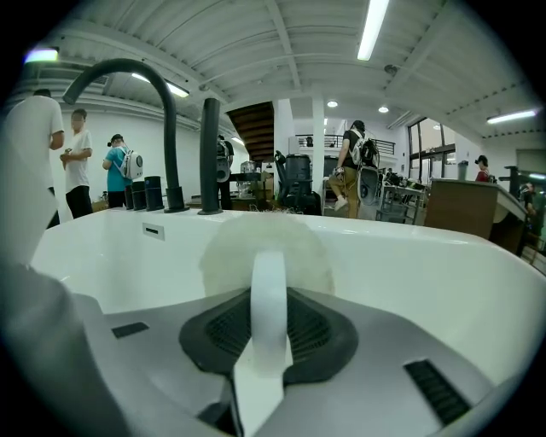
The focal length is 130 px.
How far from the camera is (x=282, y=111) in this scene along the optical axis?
2756 mm

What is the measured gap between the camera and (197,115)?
8.294 ft

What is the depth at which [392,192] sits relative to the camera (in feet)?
6.144

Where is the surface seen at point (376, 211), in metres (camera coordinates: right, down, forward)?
(1.858, -0.244, 2.000)

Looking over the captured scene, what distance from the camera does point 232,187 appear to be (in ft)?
18.164

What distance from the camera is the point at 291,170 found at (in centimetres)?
276.6

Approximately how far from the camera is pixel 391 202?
1.951 metres

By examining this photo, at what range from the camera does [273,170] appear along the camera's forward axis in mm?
3375

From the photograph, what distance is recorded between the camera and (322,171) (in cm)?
229.9

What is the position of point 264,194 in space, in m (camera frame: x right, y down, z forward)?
(-0.218, -0.653, 2.741)

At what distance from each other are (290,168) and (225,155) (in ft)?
5.066

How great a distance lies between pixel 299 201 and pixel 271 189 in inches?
51.29

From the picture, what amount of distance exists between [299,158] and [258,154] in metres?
2.248

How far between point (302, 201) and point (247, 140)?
10.918 feet

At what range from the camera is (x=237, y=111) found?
8.984 feet

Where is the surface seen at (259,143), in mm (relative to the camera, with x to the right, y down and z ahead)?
(-468, -2625, 3812)
